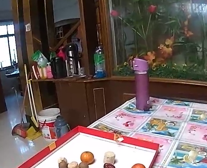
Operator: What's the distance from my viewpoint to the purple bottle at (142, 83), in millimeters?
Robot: 764 millimeters
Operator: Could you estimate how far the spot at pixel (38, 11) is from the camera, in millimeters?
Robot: 2202 millimeters
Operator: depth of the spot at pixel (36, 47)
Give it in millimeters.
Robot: 2215 millimeters
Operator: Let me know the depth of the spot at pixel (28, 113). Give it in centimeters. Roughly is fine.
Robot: 240 centimeters
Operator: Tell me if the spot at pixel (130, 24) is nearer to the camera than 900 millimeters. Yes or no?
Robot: No
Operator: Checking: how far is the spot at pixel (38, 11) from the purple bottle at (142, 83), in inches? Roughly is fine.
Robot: 79 inches
